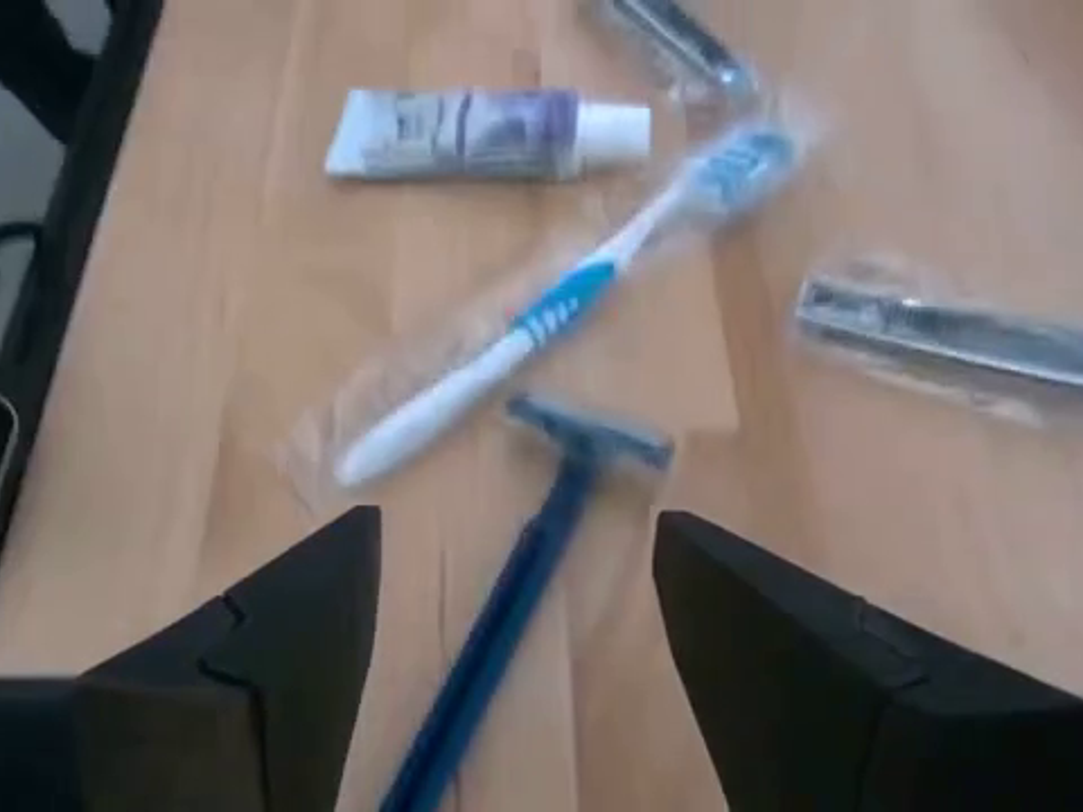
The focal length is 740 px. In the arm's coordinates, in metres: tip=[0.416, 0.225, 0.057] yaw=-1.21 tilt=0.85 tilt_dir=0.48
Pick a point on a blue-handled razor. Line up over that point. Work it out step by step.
Blue-handled razor: pixel (515, 574)
Spot straight below the gripper: (550, 625)
Error right in the picture: about -0.007 m
Error up in the picture: about 0.010 m
Picture right, in the arm's axes = (cos(yaw), sin(yaw)) = (cos(-1.21), sin(-1.21)) = (0.353, -0.936)
Picture up, in the arm's axes = (-sin(yaw), cos(yaw)) = (0.936, 0.353)
Move = error right * picture right + error up * picture up = -0.007 * (0.353, -0.936) + 0.010 * (0.936, 0.353) = (0.007, 0.010) m
Goal = tip + move = (0.416, 0.225) + (0.007, 0.010) = (0.423, 0.235) m
Length of the move = sqrt(0.007^2 + 0.010^2) = 0.012 m
Lined up before moving (within 0.02 m)? 0.012 < 0.02, so yes
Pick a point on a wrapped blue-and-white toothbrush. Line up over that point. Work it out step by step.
Wrapped blue-and-white toothbrush: pixel (551, 316)
Spot straight below the gripper: (550, 625)
Error right in the picture: about 0.005 m
Error up in the picture: about 0.077 m
Picture right, in the arm's axes = (cos(yaw), sin(yaw)) = (cos(-1.21), sin(-1.21)) = (0.353, -0.936)
Picture up, in the arm's axes = (-sin(yaw), cos(yaw)) = (0.936, 0.353)
Move = error right * picture right + error up * picture up = 0.005 * (0.353, -0.936) + 0.077 * (0.936, 0.353) = (0.074, 0.023) m
Goal = tip + move = (0.416, 0.225) + (0.074, 0.023) = (0.490, 0.248) m
Length of the move = sqrt(0.074^2 + 0.023^2) = 0.077 m
Lined up before moving (within 0.02 m)? 0.077 >= 0.02, so no
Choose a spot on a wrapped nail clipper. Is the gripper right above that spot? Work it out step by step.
Wrapped nail clipper: pixel (989, 339)
Spot straight below the gripper: (550, 625)
Error right in the picture: about 0.116 m
Error up in the picture: about 0.069 m
Picture right, in the arm's axes = (cos(yaw), sin(yaw)) = (cos(-1.21), sin(-1.21)) = (0.353, -0.936)
Picture up, in the arm's axes = (-sin(yaw), cos(yaw)) = (0.936, 0.353)
Move = error right * picture right + error up * picture up = 0.116 * (0.353, -0.936) + 0.069 * (0.936, 0.353) = (0.106, -0.084) m
Goal = tip + move = (0.416, 0.225) + (0.106, -0.084) = (0.522, 0.141) m
Length of the move = sqrt(0.106^2 + (-0.084)^2) = 0.135 m
Lined up (within 0.02 m)? 0.135 >= 0.02, so no
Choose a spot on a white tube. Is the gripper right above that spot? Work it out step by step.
White tube: pixel (481, 131)
Spot straight below the gripper: (550, 625)
Error right in the picture: about -0.012 m
Error up in the picture: about 0.140 m
Picture right, in the arm's axes = (cos(yaw), sin(yaw)) = (cos(-1.21), sin(-1.21)) = (0.353, -0.936)
Picture up, in the arm's axes = (-sin(yaw), cos(yaw)) = (0.936, 0.353)
Move = error right * picture right + error up * picture up = -0.012 * (0.353, -0.936) + 0.140 * (0.936, 0.353) = (0.127, 0.061) m
Goal = tip + move = (0.416, 0.225) + (0.127, 0.061) = (0.543, 0.286) m
Length of the move = sqrt(0.127^2 + 0.061^2) = 0.141 m
Lined up (within 0.02 m)? 0.141 >= 0.02, so no
